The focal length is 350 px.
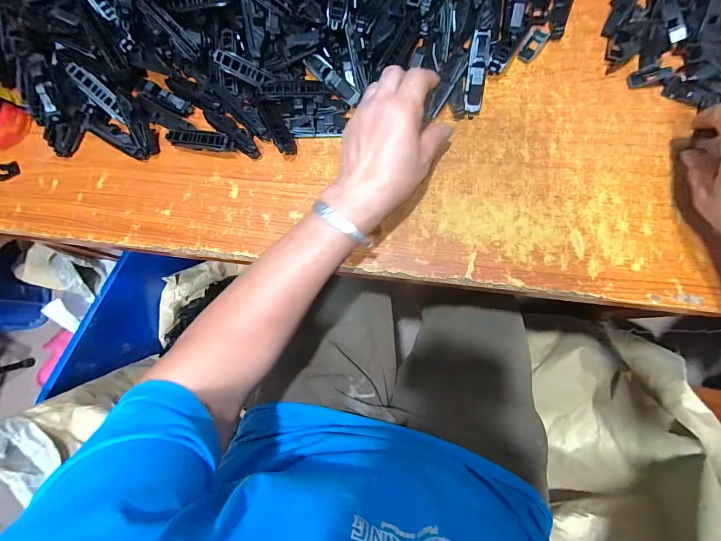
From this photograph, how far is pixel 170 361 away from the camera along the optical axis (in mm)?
271

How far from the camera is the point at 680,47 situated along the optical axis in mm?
350

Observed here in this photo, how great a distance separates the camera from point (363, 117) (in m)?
0.296

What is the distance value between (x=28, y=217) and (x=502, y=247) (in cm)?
52.5

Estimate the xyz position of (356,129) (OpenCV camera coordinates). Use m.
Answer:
(-0.004, -0.121, 0.299)

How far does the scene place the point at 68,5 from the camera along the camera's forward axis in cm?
37.4

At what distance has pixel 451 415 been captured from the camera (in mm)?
471

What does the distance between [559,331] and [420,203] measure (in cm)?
54.4

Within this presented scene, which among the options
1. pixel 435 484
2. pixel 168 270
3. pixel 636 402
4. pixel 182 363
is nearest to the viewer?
pixel 182 363

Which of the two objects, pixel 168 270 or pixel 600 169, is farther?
pixel 168 270

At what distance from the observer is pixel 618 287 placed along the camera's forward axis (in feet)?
1.073

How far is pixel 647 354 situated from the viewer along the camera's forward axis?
666mm

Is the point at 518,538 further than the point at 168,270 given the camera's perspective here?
No

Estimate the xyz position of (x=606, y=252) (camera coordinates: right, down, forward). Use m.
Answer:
(0.233, -0.017, 0.332)

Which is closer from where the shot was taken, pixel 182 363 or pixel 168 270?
pixel 182 363

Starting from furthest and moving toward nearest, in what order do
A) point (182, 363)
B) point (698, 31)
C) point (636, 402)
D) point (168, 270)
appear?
point (168, 270) > point (636, 402) > point (698, 31) > point (182, 363)

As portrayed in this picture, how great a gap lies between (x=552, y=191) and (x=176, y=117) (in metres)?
0.413

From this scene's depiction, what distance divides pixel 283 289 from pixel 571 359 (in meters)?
0.622

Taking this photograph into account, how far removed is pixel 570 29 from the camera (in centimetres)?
37.7

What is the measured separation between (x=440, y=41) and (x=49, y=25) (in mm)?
430

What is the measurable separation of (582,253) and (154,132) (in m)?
0.472

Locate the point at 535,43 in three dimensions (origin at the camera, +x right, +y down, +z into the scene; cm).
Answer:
(18.8, -24.4, 37.5)

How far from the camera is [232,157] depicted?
1.271ft
